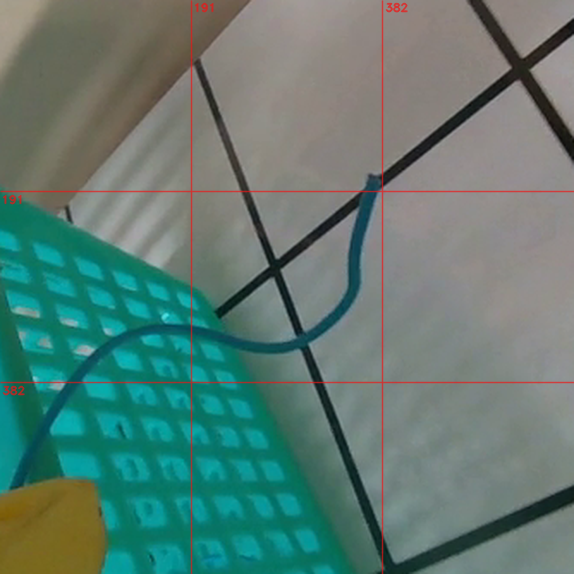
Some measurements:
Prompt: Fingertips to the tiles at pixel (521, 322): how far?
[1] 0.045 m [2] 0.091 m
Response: [2] 0.091 m

